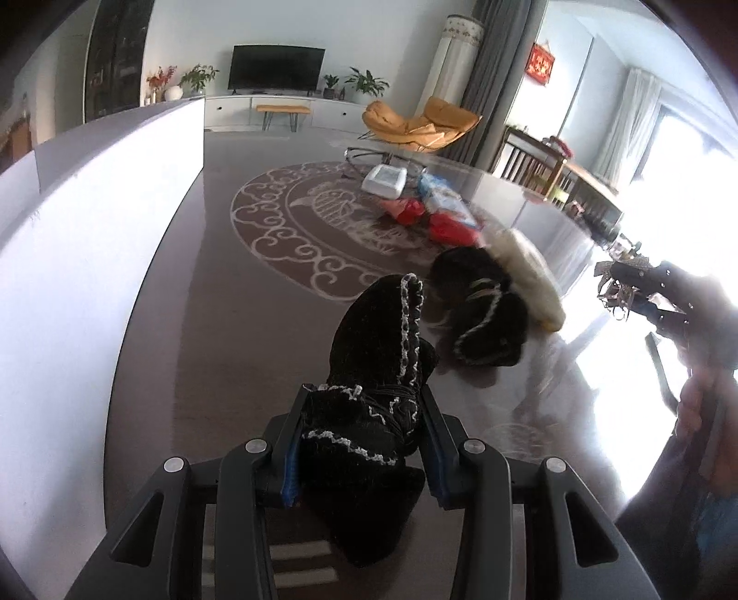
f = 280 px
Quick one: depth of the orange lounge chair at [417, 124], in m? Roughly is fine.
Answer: around 1.73 m
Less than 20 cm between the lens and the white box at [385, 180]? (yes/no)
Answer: no
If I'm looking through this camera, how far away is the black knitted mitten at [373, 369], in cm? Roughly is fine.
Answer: around 10 cm
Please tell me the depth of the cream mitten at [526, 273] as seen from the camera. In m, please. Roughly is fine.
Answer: around 0.20 m
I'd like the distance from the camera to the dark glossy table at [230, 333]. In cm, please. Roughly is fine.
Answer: around 15 cm
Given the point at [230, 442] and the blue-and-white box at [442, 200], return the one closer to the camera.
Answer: the point at [230, 442]
